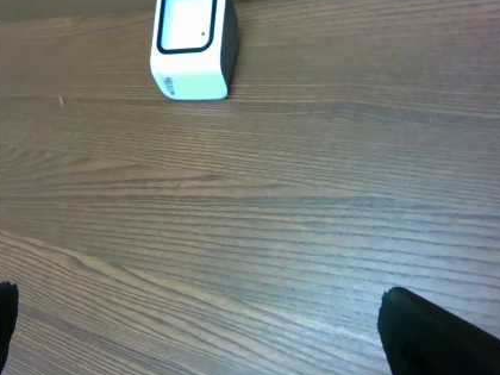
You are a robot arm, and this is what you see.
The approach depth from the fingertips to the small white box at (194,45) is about 37.7 cm.
